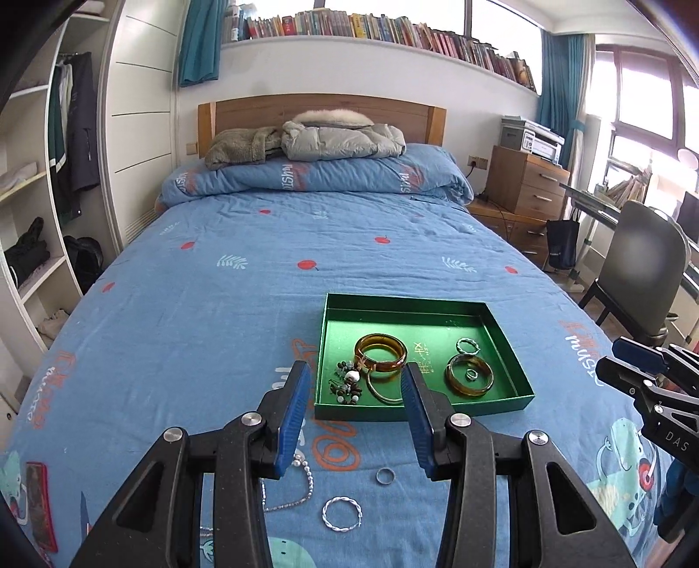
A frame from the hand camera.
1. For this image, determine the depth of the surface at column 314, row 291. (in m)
~0.512 metres
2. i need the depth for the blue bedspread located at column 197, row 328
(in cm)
~40.2 centimetres
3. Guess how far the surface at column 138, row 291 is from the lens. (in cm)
~47.4 centimetres
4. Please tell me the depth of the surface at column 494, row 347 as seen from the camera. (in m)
~0.418 metres
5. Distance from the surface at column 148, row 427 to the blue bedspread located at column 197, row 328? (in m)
~0.198 metres
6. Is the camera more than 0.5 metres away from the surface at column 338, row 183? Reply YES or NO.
YES
